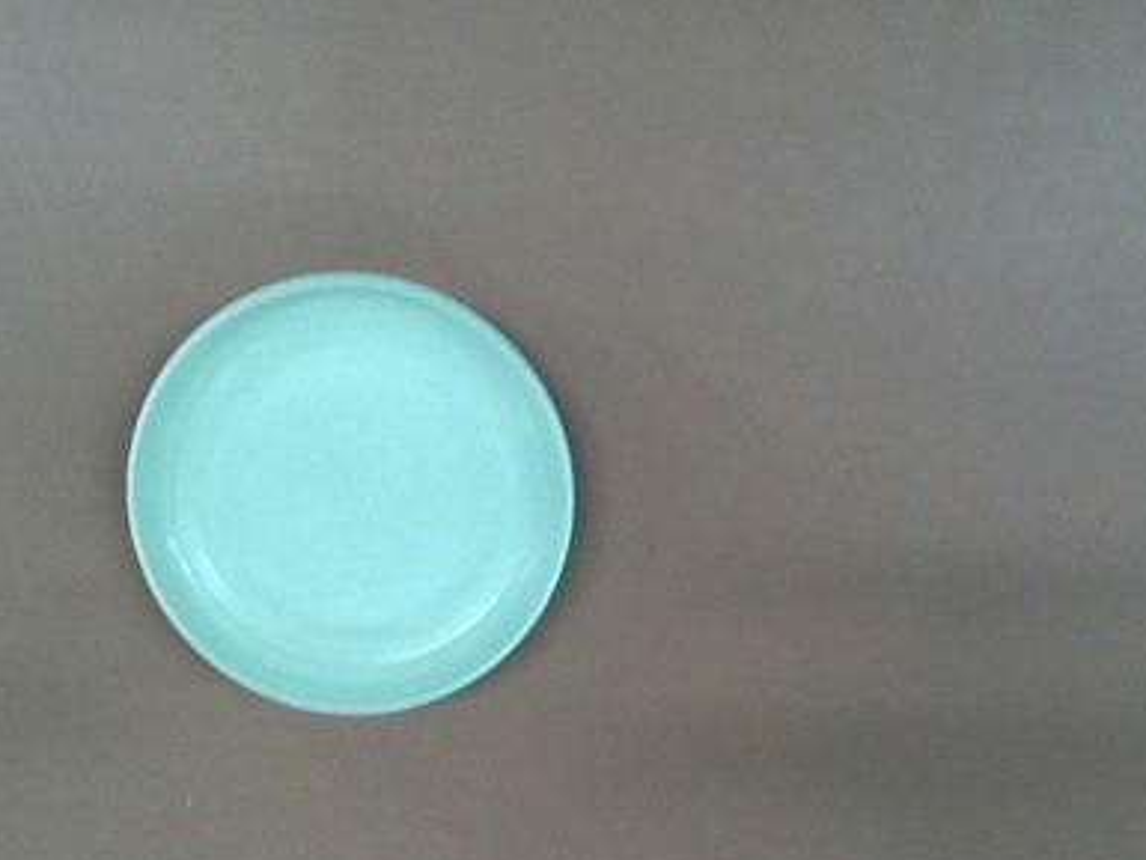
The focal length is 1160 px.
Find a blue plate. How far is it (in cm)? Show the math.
Pixel: (352, 465)
Endpoints: (129, 493), (573, 493)
Span in the image = 573 - 129 = 444 px
Actual span ≈ 19.9 cm
Distance = focal length × actual span / span in the image = 1160 × 19.9 / 444 = 52.0 cm
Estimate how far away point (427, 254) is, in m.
0.51
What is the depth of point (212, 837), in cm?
58.4
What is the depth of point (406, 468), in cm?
53.1
